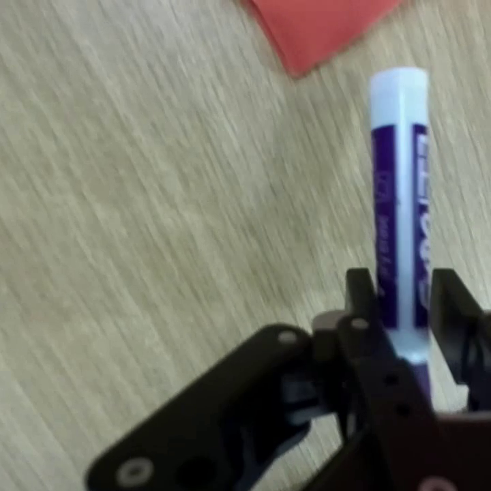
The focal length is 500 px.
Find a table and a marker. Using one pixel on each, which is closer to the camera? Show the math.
Table: at (108, 204), depth ≈ 16.7 cm
Marker: at (402, 204), depth ≈ 14.4 cm
Compare the depths: 14.4 < 16.7
Answer: marker
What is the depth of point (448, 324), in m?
0.148
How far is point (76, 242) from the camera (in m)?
0.169
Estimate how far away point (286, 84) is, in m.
0.165
